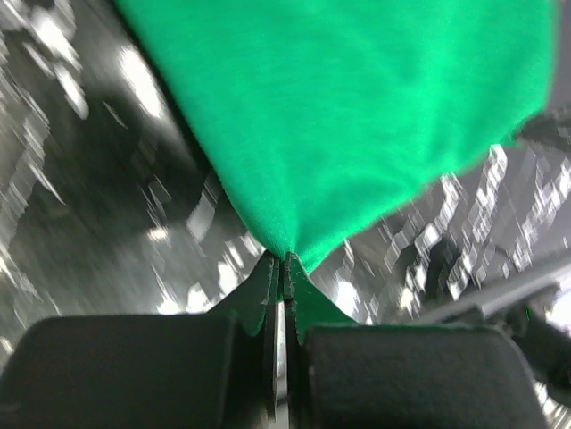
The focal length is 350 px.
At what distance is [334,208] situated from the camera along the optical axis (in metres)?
0.17

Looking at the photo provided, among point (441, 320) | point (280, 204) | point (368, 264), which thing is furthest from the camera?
point (441, 320)

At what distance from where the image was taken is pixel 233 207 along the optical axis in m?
0.17

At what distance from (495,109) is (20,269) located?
0.807ft

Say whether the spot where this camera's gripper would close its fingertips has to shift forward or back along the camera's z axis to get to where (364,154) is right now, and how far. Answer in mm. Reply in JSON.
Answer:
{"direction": "forward", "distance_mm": 22}

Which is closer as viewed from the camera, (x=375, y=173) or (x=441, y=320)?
(x=375, y=173)

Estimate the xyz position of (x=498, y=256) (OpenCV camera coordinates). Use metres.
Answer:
(0.210, 0.039, 0.342)

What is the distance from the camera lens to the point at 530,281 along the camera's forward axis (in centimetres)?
40.8

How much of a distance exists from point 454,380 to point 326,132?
139mm

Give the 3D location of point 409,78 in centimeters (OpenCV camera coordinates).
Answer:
(6.0, -6.8, 16.8)

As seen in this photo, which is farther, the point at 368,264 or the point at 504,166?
the point at 504,166

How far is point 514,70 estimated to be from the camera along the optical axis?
196mm

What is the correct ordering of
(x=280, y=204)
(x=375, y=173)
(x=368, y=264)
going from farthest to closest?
(x=368, y=264), (x=375, y=173), (x=280, y=204)

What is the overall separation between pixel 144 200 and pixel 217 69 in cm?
6.0

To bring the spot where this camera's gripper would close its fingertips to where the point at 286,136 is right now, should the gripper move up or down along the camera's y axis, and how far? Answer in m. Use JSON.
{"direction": "up", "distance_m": 0.055}

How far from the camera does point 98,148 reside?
0.13 metres

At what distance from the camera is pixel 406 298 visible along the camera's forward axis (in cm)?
28.3

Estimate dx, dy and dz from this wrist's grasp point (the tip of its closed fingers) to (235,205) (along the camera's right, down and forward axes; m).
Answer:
(-0.020, -0.025, 0.003)

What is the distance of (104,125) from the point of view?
0.12 metres

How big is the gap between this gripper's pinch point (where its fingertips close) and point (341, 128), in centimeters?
6.8

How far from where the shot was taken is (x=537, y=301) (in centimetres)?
42.9

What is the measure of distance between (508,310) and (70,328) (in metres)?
0.47

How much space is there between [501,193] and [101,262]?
0.987ft

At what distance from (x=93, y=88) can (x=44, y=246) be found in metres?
0.06

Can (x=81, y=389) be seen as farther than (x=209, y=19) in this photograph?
No

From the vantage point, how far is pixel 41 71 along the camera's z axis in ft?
0.36

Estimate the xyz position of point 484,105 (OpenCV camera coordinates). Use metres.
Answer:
(0.114, -0.065, 0.199)
